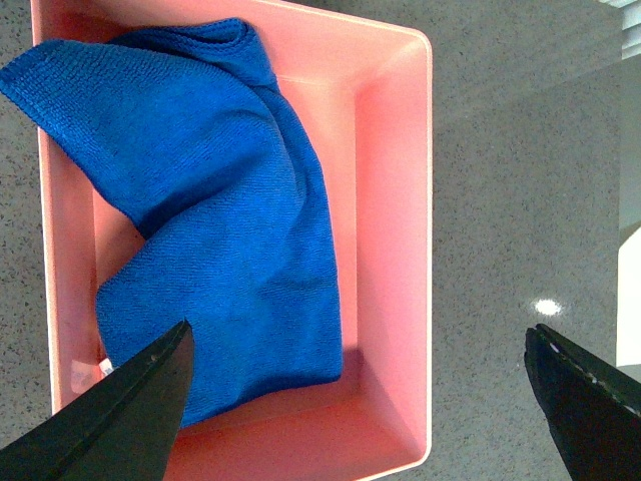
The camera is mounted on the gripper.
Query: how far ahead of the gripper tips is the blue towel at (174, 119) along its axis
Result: 6.9 inches
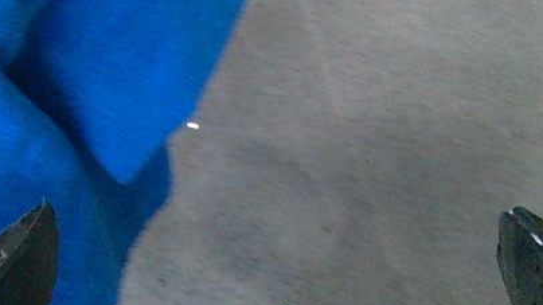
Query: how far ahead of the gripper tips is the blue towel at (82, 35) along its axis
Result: 5.9 inches
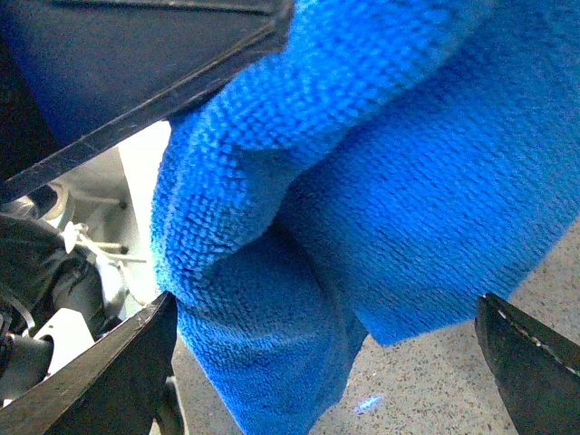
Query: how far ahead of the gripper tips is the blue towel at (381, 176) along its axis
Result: 0.5 inches
